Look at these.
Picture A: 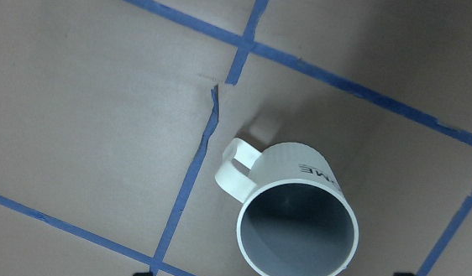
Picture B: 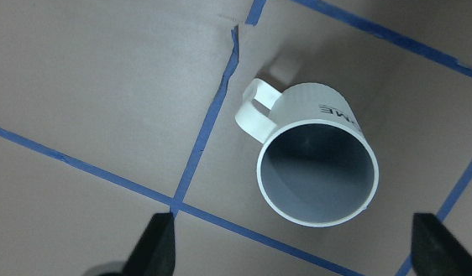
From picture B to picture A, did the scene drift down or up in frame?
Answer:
down
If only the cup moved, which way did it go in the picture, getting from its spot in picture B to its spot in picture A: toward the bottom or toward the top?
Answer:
toward the bottom
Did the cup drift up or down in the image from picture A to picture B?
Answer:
up
